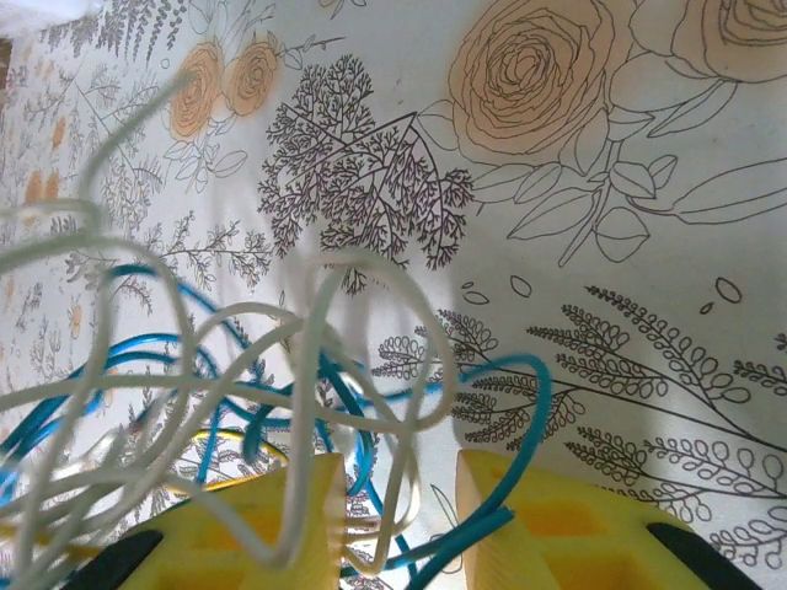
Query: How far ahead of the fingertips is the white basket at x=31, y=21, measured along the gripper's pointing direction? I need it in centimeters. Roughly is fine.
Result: Around 27 centimeters to go.
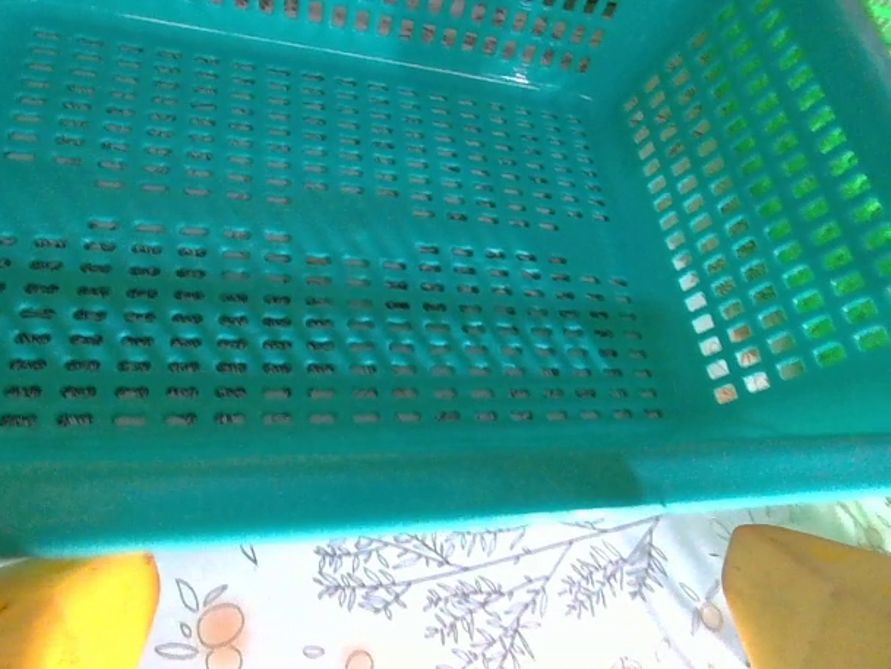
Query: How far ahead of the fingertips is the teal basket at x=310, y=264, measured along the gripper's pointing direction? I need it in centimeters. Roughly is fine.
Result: Around 14 centimeters to go.
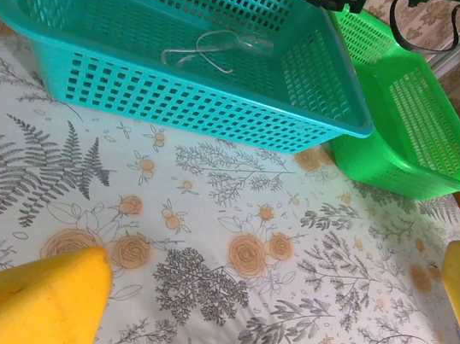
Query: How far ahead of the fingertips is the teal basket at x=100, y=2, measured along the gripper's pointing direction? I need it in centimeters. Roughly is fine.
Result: Around 36 centimeters to go.
